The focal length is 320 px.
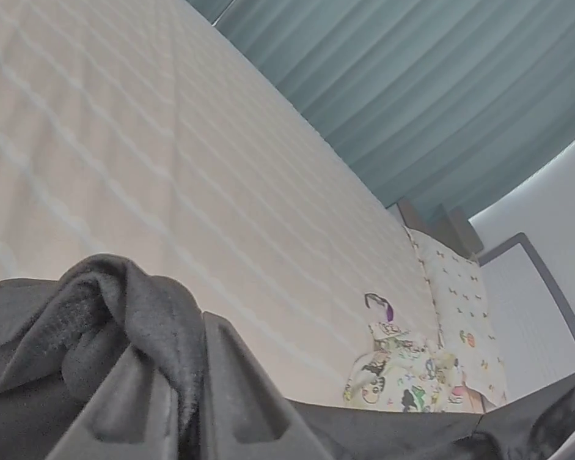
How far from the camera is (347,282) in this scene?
0.694m

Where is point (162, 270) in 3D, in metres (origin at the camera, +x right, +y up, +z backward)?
(-0.129, -0.047, -0.323)

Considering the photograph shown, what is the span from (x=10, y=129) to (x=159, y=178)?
0.194m

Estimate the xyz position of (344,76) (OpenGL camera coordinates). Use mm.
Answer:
(295, 691, -1395)

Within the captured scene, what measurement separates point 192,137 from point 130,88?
0.131 metres

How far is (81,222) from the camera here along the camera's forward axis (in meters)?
0.261

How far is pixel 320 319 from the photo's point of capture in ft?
1.758

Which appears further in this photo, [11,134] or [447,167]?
[447,167]

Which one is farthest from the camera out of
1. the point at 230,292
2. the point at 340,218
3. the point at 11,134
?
the point at 340,218

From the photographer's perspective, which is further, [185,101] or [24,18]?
[185,101]

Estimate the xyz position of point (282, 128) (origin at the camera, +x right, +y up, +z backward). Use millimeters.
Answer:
(-8, 290, -895)

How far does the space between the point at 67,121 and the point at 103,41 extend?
0.242 meters

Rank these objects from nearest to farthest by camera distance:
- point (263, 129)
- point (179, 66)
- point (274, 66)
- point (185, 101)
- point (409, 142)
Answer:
point (185, 101), point (179, 66), point (263, 129), point (274, 66), point (409, 142)

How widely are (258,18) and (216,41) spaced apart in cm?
49.4

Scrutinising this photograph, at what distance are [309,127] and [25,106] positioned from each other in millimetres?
1018

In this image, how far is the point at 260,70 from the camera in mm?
1388

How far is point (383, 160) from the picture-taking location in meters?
1.658

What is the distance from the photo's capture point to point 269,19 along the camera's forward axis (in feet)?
4.067

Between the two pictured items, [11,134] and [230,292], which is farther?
[230,292]

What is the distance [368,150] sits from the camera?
1627 millimetres

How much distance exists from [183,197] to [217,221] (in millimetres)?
62

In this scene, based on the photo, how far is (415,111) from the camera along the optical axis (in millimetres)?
1486

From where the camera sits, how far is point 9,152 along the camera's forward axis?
0.214 m
